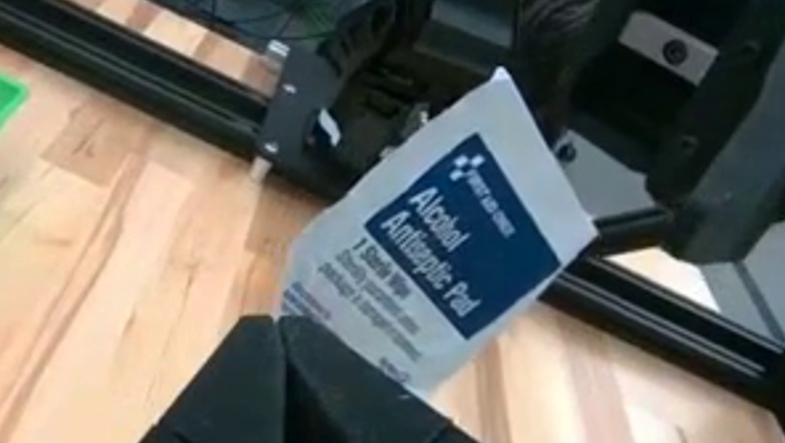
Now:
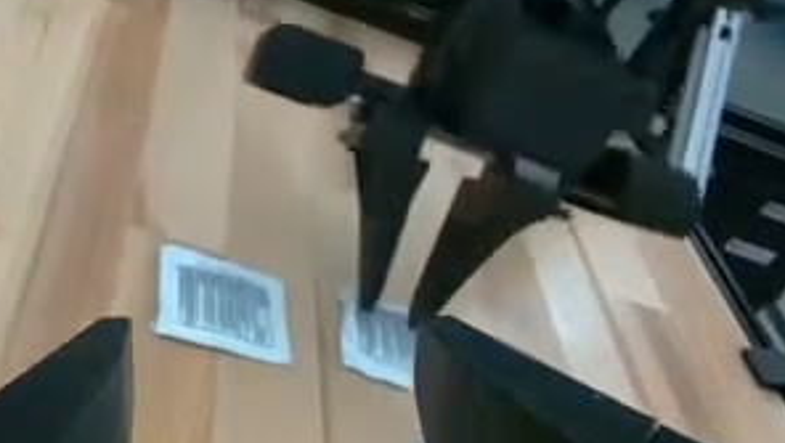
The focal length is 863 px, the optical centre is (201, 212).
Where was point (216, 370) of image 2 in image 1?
out of view
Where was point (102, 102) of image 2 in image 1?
hidden
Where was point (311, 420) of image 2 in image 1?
out of view
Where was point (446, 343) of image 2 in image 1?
on the gripper
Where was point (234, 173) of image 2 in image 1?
out of view
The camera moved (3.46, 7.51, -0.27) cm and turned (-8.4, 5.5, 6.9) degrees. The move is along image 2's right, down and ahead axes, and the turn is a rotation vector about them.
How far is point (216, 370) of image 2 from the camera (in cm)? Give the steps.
In image 1: out of view, so can't triangulate
Depth by eye ~ 33.2 cm
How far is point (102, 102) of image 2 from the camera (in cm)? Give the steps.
In image 1: hidden, so can't triangulate
Depth by eye ~ 43.8 cm
